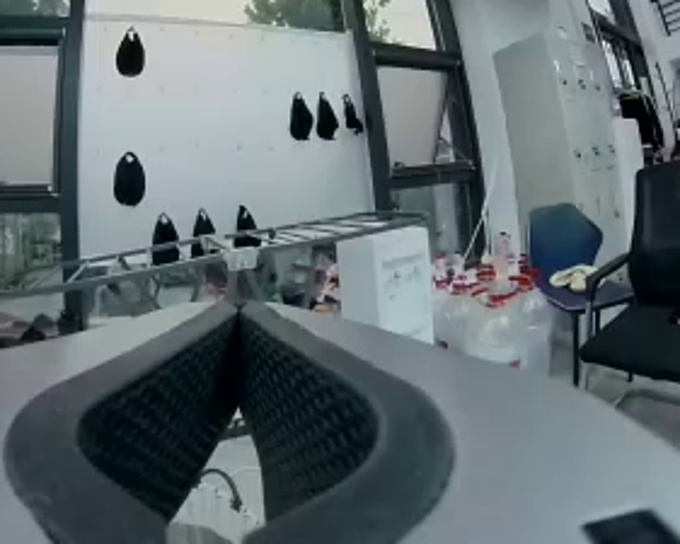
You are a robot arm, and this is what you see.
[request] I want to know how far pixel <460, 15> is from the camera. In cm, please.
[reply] ~229cm.
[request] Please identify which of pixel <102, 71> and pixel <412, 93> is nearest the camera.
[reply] Pixel <102, 71>.
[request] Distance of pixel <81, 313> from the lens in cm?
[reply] ~139cm.
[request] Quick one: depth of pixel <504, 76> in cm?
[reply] ~220cm.
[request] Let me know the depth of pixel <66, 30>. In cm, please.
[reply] ~109cm.
